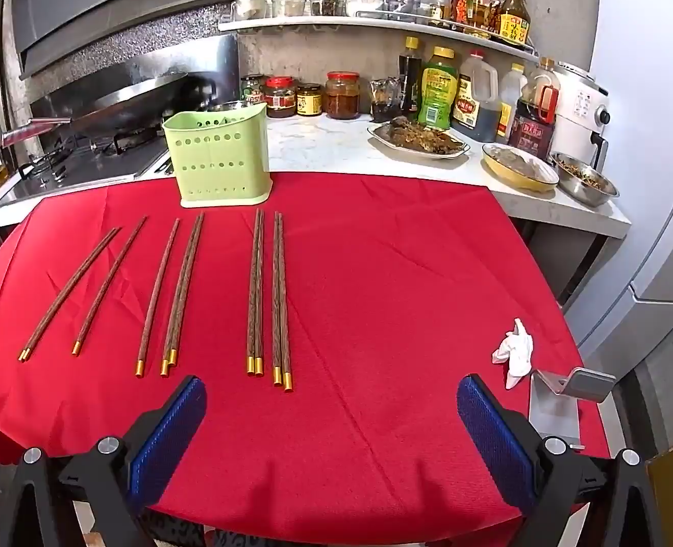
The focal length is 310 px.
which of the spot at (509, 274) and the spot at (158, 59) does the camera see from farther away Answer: the spot at (158, 59)
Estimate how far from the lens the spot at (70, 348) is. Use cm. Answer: 25.0 centimeters
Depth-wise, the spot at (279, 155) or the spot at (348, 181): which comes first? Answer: the spot at (348, 181)
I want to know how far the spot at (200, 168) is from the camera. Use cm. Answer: 39.9 centimeters
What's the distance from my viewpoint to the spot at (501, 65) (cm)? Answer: 65.2 centimeters
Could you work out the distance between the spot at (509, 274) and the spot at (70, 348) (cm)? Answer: 53.5 centimeters
